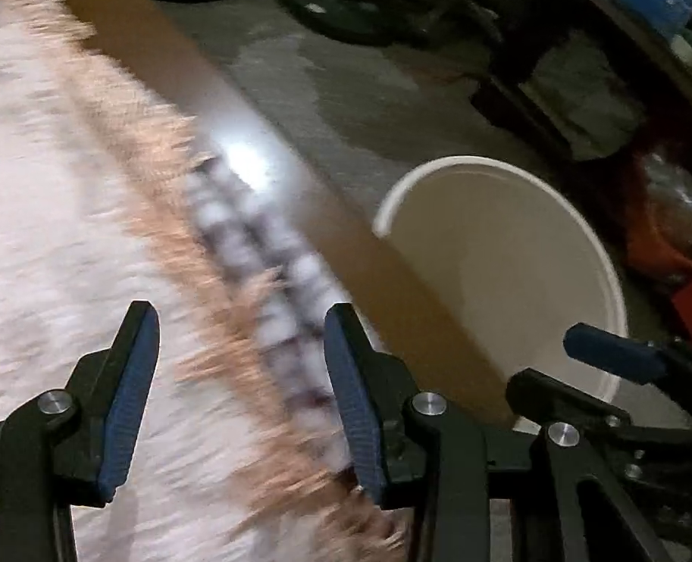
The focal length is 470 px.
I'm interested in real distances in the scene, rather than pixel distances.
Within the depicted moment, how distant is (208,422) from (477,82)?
118.8 centimetres

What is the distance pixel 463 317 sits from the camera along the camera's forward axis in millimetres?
606

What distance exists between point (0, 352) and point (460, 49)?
133.2 cm

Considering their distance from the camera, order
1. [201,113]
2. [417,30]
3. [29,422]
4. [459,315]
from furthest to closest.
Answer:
1. [417,30]
2. [459,315]
3. [201,113]
4. [29,422]

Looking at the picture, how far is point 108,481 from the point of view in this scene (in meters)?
0.067

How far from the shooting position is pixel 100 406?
0.248 ft

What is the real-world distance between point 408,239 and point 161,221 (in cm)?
32.3

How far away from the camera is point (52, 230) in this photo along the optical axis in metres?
0.175

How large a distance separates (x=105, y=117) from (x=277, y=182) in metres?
0.094

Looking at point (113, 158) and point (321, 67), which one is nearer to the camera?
point (113, 158)

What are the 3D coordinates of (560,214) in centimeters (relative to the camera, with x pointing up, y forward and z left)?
(5.7, 43.9, -22.1)

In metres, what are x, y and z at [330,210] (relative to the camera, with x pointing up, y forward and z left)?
(0.036, 0.238, 0.008)

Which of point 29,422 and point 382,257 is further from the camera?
point 382,257

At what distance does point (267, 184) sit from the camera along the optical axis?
23.2cm

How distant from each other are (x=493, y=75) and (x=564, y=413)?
1029mm

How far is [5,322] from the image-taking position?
151 millimetres

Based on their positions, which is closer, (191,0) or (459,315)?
(459,315)

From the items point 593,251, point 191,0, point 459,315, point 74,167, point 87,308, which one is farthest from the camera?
point 191,0

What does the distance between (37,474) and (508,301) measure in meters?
0.535

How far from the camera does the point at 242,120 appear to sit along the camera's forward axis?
0.248 metres

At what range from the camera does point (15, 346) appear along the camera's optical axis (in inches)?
5.85

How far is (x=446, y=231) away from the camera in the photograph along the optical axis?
490 millimetres

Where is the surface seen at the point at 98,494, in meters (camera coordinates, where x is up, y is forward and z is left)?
(-0.037, 0.063, 0.037)
